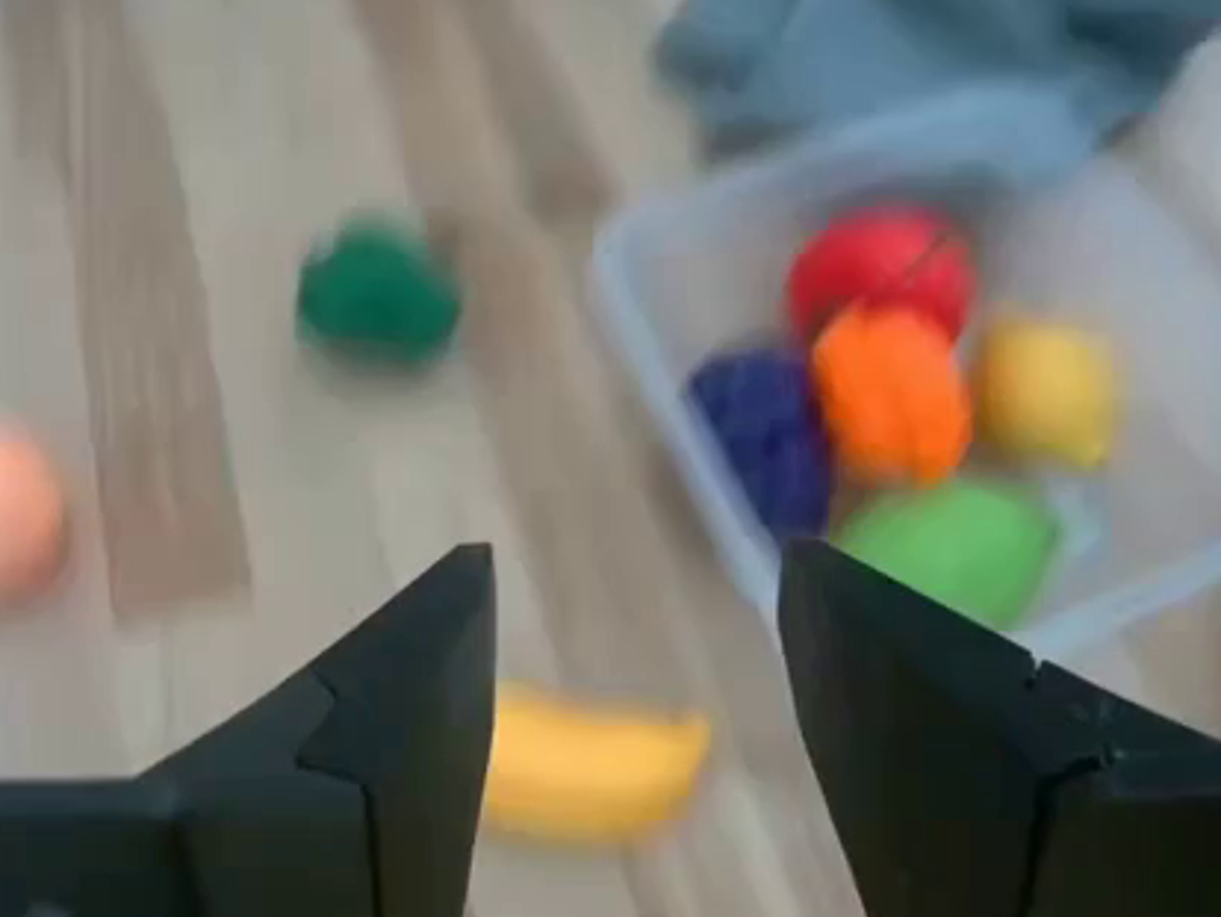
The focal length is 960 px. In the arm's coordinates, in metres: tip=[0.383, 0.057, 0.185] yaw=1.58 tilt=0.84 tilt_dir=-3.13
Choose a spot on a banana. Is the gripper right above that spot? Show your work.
Banana: at (594, 771)
Where the gripper would land: (587, 769)
Gap right in the picture ≈ 0.002 m
Gap up in the picture ≈ 0.000 m
Picture right, in the arm's axes = (cos(yaw), sin(yaw)) = (cos(1.58), sin(1.58)) = (-0.009, 1.000)
Picture up, in the arm's axes = (-sin(yaw), cos(yaw)) = (-1.000, -0.009)
Move = gap right × picture right + gap up × picture up = 0.002 × (-0.009, 1.000) + 0.000 × (-1.000, -0.009) = (0.000, 0.002) m
New position = tip + move = (0.383, 0.057) + (0.000, 0.002) = (0.383, 0.059) m
Distance to move = √(0.000² + 0.002²) = 0.002 m
Lined up (within 0.02 m)? 0.002 < 0.02, so yes
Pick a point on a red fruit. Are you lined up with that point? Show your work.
Red fruit: at (889, 260)
Where the gripper would land: (587, 769)
Gap right in the picture ≈ 0.098 m
Gap up in the picture ≈ 0.153 m
Picture right, in the arm's axes = (cos(yaw), sin(yaw)) = (cos(1.58), sin(1.58)) = (-0.009, 1.000)
Picture up, in the arm's axes = (-sin(yaw), cos(yaw)) = (-1.000, -0.009)
Move = gap right × picture right + gap up × picture up = 0.098 × (-0.009, 1.000) + 0.153 × (-1.000, -0.009) = (-0.154, 0.097) m
New position = tip + move = (0.383, 0.057) + (-0.154, 0.097) = (0.229, 0.154) m
Distance to move = √((-0.154)² + 0.097²) = 0.182 m
Lined up (within 0.02 m)? 0.182 ≥ 0.02, so no
